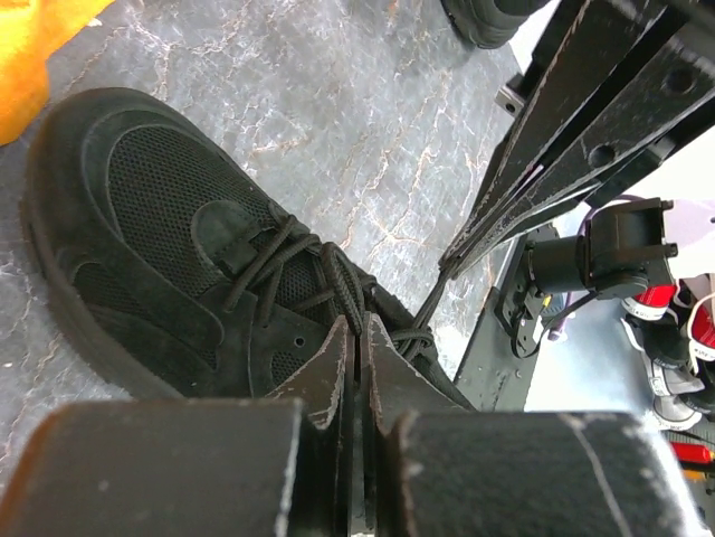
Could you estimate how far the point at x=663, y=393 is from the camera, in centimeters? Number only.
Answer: 75.2
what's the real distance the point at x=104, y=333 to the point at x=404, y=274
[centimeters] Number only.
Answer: 23.6
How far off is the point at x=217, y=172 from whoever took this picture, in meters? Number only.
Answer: 0.181
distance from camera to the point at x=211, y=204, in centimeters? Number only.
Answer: 17.1
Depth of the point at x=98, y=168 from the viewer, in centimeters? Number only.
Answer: 15.8
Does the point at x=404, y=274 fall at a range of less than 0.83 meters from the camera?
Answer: yep
